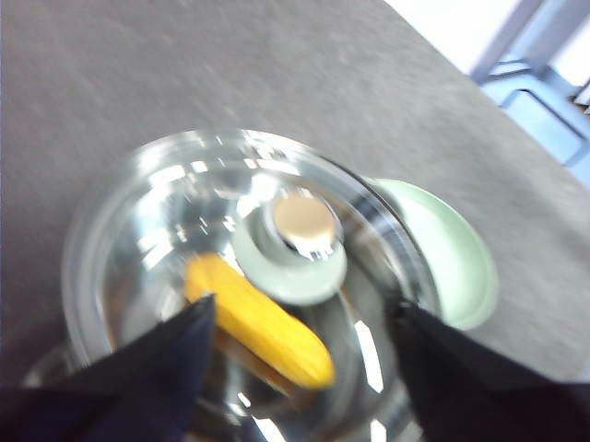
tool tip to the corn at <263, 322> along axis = 7.7 cm
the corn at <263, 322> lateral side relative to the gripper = left
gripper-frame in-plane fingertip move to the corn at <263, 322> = 2.1 cm left, 5.8 cm down
